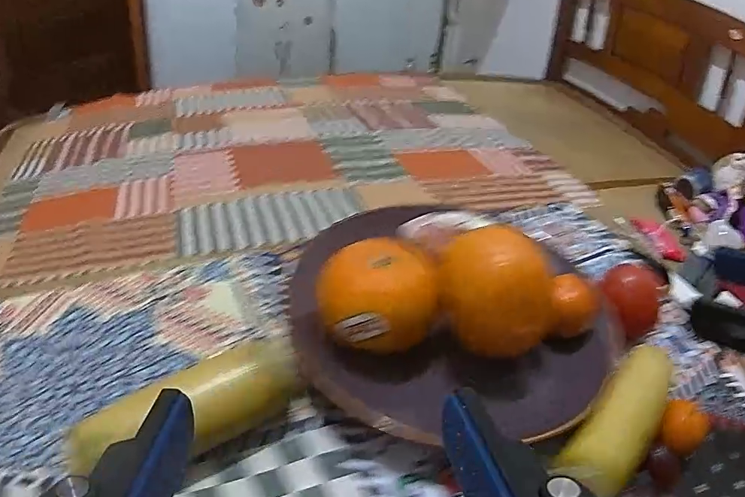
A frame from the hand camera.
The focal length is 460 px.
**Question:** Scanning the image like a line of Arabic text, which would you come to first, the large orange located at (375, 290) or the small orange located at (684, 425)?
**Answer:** the small orange

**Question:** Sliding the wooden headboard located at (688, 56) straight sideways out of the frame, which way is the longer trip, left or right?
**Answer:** left

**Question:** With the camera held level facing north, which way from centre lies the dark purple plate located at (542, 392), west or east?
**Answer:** east

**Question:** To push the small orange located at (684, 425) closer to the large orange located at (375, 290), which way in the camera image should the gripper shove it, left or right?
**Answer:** left

